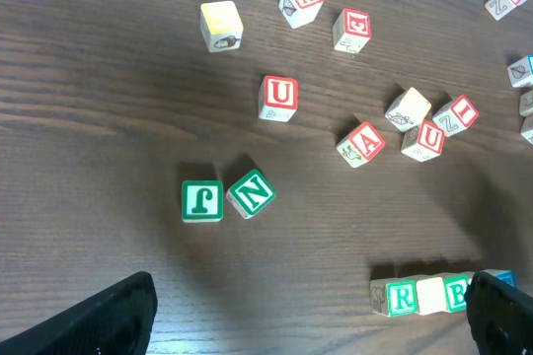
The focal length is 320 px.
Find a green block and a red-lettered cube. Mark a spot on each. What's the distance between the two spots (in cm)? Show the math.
Green block: at (201, 206), depth ≈ 24.7 cm
Red-lettered cube: at (278, 98), depth ≈ 28.6 cm
Difference across the image ≈ 10.9 cm
Depth difference = 28.6 - 24.7 = 3.9 cm
Straight-line distance = √(difference across the image² + depth difference²) = √(10.9² + 3.9²) = 11.6 cm
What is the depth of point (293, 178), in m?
0.308
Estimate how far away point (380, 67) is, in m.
0.369
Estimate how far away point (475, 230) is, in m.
0.366
